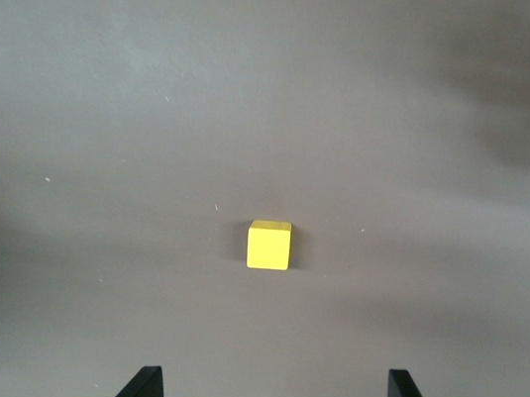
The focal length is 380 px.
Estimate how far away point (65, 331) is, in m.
0.55
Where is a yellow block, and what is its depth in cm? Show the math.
Location: (267, 237)
Edge pixels: (248, 243), (289, 246)
Size in pixels = sqrt((289 - 248)**2 + (246 - 243)**2) = 41 px
Real size ~ 4.9 cm
Distance = focal length * real size / size in pixels = 380 * 4.9 / 41 = 45.4 cm
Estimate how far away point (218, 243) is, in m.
0.51
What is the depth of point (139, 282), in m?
0.52
